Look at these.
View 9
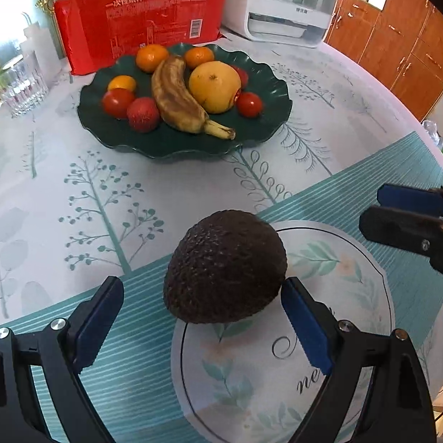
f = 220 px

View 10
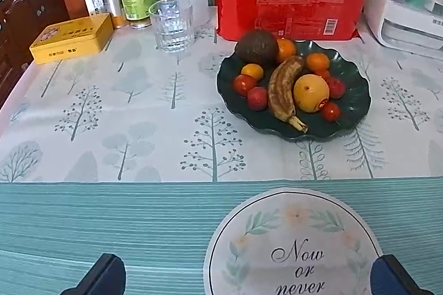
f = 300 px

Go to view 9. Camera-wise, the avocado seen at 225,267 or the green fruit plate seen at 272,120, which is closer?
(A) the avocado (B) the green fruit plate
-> A
